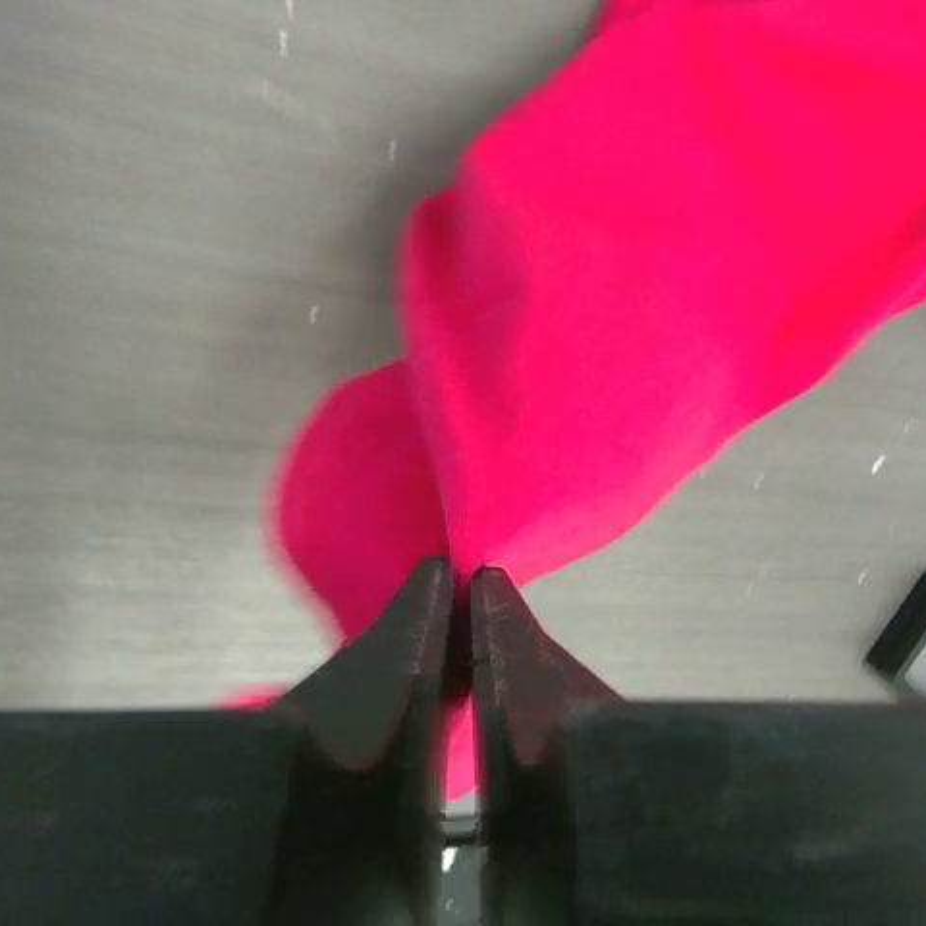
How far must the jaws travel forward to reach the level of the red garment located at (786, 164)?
226 mm
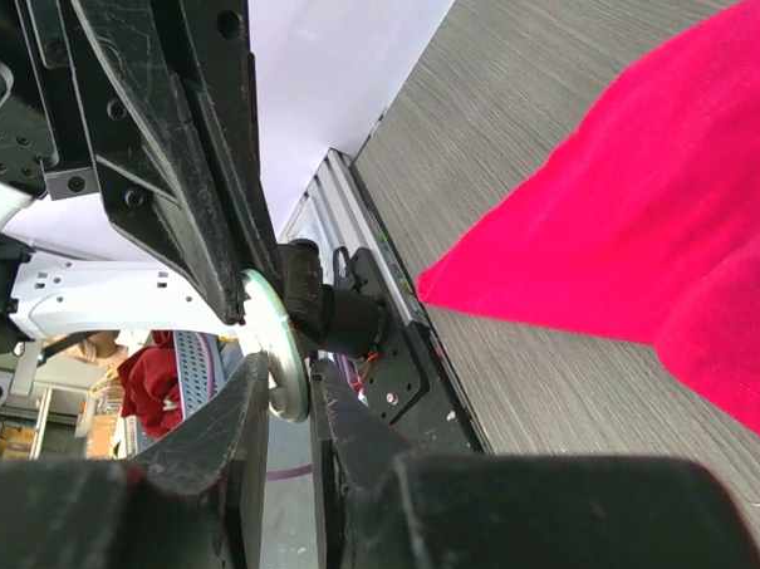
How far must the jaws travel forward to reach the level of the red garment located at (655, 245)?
132 mm
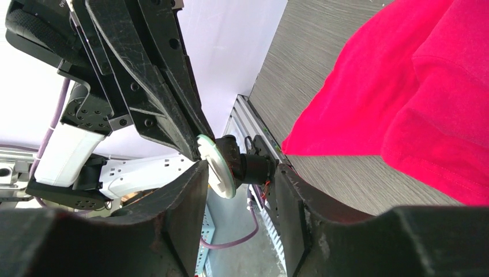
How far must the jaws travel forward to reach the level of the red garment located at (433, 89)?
82 mm
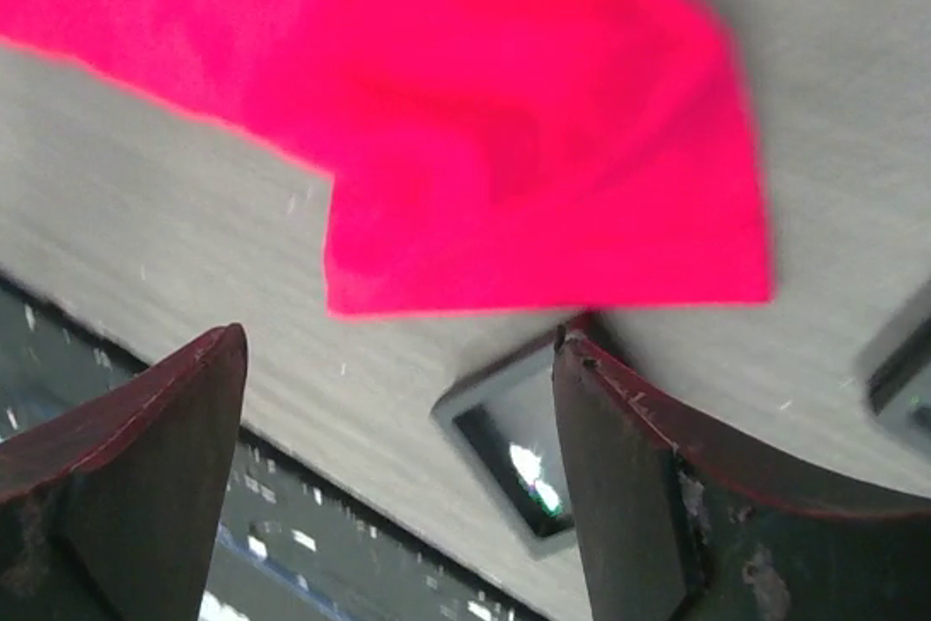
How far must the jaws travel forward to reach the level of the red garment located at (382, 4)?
140 mm
